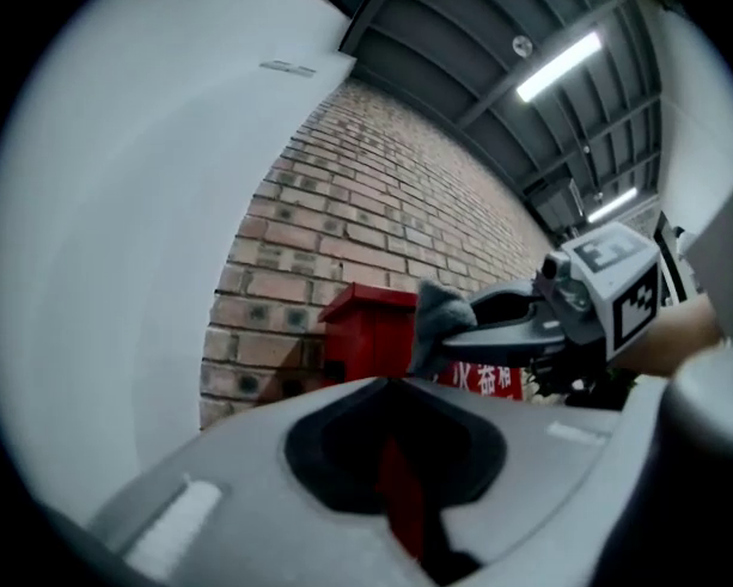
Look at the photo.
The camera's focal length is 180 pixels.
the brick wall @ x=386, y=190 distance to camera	56.5 centimetres
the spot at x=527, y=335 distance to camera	10.1 centimetres
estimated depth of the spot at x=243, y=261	31.8 centimetres
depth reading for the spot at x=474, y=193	97.7 centimetres
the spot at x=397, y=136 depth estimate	78.8 centimetres
